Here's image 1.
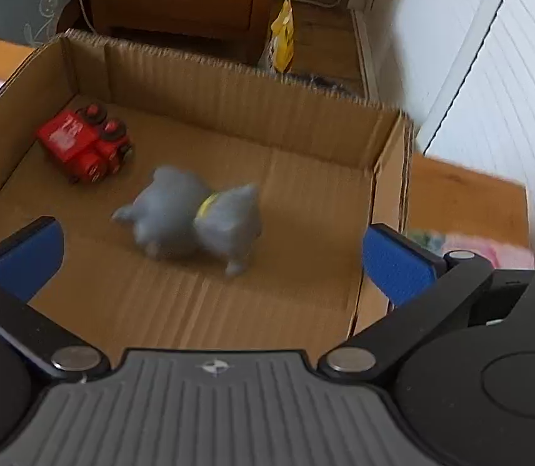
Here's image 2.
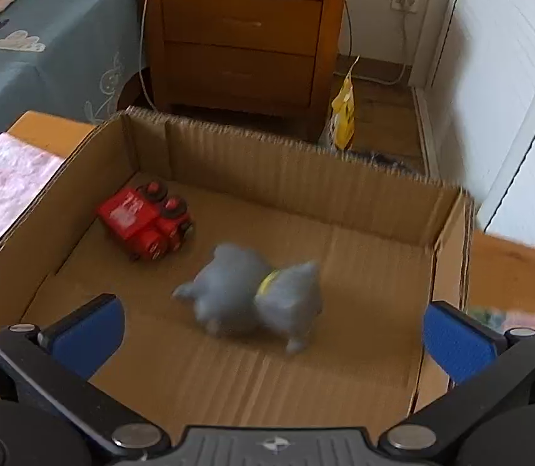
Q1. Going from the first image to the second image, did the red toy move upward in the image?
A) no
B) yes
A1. A

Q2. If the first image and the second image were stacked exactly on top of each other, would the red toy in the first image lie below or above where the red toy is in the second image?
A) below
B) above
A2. B

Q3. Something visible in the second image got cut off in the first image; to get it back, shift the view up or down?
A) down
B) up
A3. B

